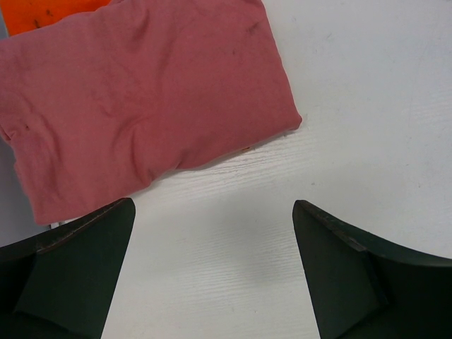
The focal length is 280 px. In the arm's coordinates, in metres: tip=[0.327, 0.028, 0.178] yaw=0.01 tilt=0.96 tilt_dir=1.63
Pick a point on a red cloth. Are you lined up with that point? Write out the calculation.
Red cloth: pixel (128, 92)
Where the gripper would land if lowered vertically: (228, 199)
Offset right in the image ≈ -0.104 m
Offset up in the image ≈ 0.111 m
Image right, in the arm's axes = (cos(yaw), sin(yaw)) = (cos(0.01), sin(0.01)) = (1.000, 0.010)
Image up, in the arm's axes = (-sin(yaw), cos(yaw)) = (-0.010, 1.000)
Move = offset right × image right + offset up × image up = -0.104 × (1.000, 0.010) + 0.111 × (-0.010, 1.000) = (-0.105, 0.110) m
Target = tip + move = (0.327, 0.028) + (-0.105, 0.110) = (0.222, 0.138) m
Distance to move = √((-0.105)² + 0.110²) = 0.152 m
Lined up (within 0.02 m)? 0.152 ≥ 0.02, so no
